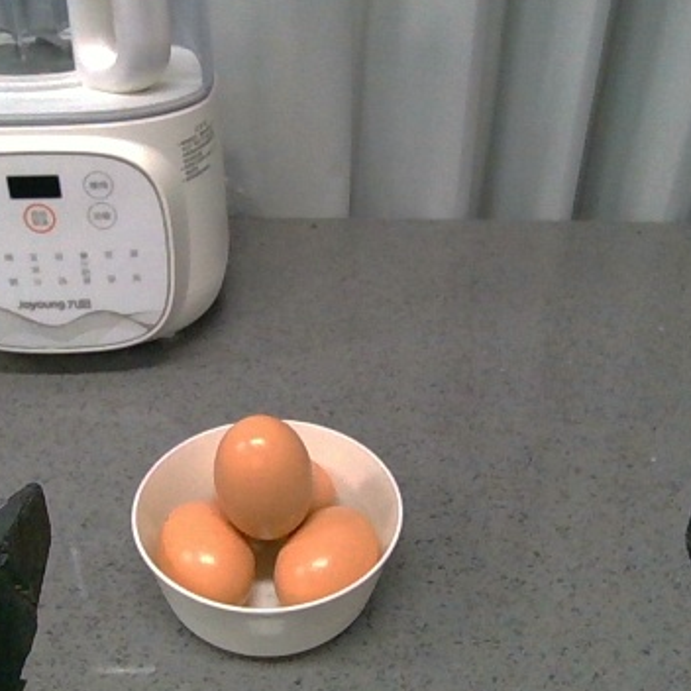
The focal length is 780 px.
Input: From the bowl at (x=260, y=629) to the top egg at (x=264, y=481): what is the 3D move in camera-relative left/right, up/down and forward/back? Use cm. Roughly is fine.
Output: right: 0 cm, then up: 6 cm, then forward: 1 cm
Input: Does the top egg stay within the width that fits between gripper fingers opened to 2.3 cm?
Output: no
